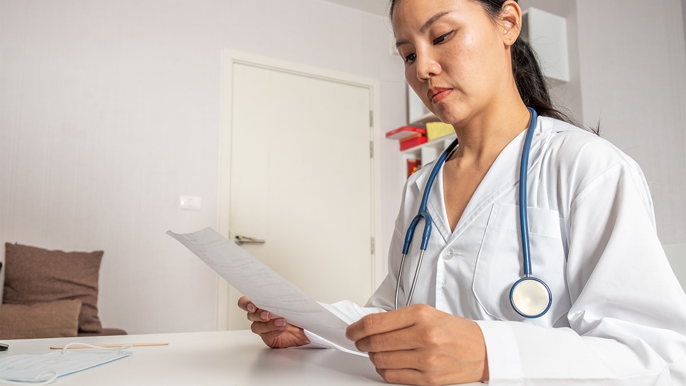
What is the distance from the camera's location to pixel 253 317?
0.93m

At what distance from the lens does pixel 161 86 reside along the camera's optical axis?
3.30 metres

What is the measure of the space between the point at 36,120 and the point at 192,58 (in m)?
0.98

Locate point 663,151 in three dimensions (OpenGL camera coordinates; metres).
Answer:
(1.48, 0.19, -2.47)

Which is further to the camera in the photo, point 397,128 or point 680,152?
point 397,128

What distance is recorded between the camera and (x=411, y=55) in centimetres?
104

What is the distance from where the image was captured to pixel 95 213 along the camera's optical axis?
3008 mm

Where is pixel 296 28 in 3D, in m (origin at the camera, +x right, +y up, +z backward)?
(-0.33, 1.17, -3.79)

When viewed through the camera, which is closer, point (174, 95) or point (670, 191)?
point (670, 191)

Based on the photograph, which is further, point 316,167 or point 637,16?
point 316,167

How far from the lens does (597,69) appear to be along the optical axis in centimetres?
277

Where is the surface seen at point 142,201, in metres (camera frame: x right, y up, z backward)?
(-1.18, -0.05, -3.14)

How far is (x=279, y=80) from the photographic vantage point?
12.1 feet

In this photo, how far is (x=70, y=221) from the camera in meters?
2.94

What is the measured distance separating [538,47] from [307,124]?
5.19ft

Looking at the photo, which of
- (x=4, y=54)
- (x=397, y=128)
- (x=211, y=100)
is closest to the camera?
(x=4, y=54)

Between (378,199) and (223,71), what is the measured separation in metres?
1.40

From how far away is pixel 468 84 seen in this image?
96 centimetres

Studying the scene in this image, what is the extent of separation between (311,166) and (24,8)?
6.26 ft

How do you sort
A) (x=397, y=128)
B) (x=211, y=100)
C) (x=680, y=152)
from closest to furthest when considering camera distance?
(x=680, y=152) → (x=211, y=100) → (x=397, y=128)

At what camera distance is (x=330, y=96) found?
3867mm

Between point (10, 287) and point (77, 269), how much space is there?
29 centimetres

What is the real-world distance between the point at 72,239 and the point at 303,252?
54.8 inches
